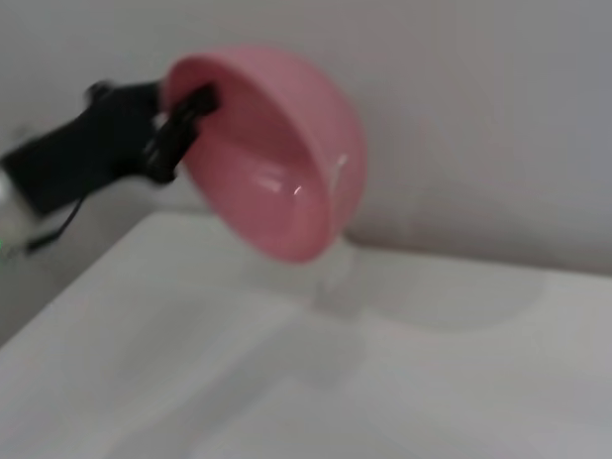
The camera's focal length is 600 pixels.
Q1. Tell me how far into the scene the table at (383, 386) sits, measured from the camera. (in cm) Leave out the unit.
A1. 47.3

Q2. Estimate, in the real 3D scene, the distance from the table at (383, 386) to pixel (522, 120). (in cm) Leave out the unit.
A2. 23.3

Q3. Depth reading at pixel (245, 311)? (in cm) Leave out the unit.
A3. 60.8

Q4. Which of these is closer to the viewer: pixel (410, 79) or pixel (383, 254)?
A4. pixel (410, 79)

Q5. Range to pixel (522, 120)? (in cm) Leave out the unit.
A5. 46.4

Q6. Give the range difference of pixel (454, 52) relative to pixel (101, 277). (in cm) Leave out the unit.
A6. -34.9

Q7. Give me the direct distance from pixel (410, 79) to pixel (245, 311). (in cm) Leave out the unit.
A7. 27.9

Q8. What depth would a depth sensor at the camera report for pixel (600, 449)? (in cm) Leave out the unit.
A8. 38.3

